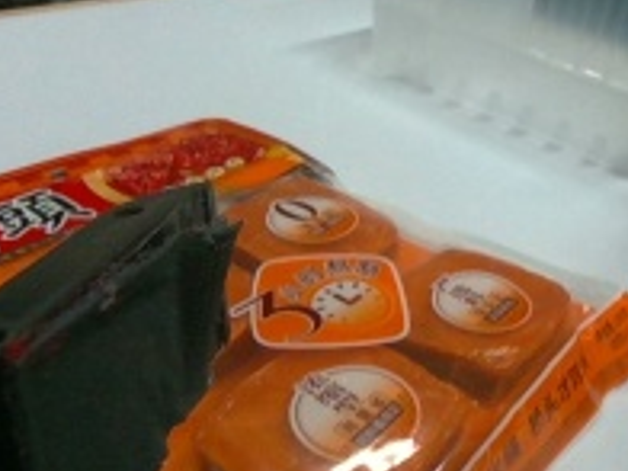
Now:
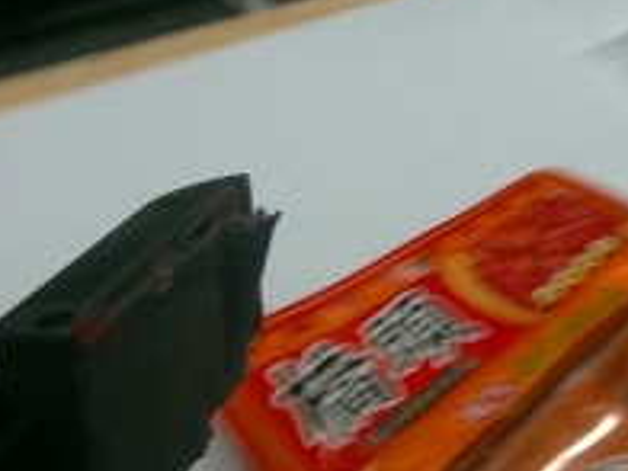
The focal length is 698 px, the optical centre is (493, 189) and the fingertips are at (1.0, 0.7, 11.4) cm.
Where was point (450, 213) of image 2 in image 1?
[108, 142]
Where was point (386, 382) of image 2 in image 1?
out of view
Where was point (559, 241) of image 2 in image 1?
[201, 159]
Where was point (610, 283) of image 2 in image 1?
[231, 182]
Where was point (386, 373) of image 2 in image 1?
out of view
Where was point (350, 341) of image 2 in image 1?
out of view
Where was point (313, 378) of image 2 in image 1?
out of view
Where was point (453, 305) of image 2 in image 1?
[82, 197]
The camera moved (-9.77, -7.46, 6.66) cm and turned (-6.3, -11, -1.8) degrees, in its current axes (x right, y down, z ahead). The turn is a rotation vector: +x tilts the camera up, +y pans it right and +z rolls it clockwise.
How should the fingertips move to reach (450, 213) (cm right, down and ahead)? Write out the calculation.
In image 1: (108, 142)
Lens distortion: small
With the camera's turn undone = (108, 142) rotated by (6.3, 11, 1.8) degrees = (267, 61)
Parallax in x = 267 - 450 = -183 px
Pixels from centre = 267 - 493 = -226 px
Depth = (focal length · move right - pixels from centre · move ahead) / parallax = (698 · (-9.77) - (-226) · 6.66) / (-183) = (-6819.46 - (-1505.16)) / (-183) = -5314.3 / (-183) = 29.0 cm
Right of the camera = (x - centre x) · depth / focal length = (450 - 493) · 29.0 / 698 = -1.8 cm
Down from the camera = (y - centre y) · depth / focal length = (213 - 189) · 29.0 / 698 = 1.0 cm
From the fingertips = (right, down, depth) - fingertips = (-1.8, 1.0, 29.0) - (1.0, 0.7, 11.4) = (-2.8, 0.3, 17.6) cm
Would the fingertips close on that exact spot? no
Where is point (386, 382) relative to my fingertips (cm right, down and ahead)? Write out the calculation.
In image 1: out of view, so can't triangulate
Depth by eye ≈ 21.5 cm
Right of the camera = (x - centre x) · depth / focal length = (386 - 493) · 21.5 / 698 = -3.3 cm
Down from the camera = (y - centre y) · depth / focal length = (382 - 189) · 21.5 / 698 = 5.9 cm
From the fingertips = (right, down, depth) - fingertips = (-3.3, 5.9, 21.5) - (1.0, 0.7, 11.4) = (-4.3, 5.2, 10.1) cm
Would the fingertips close on that exact spot? no
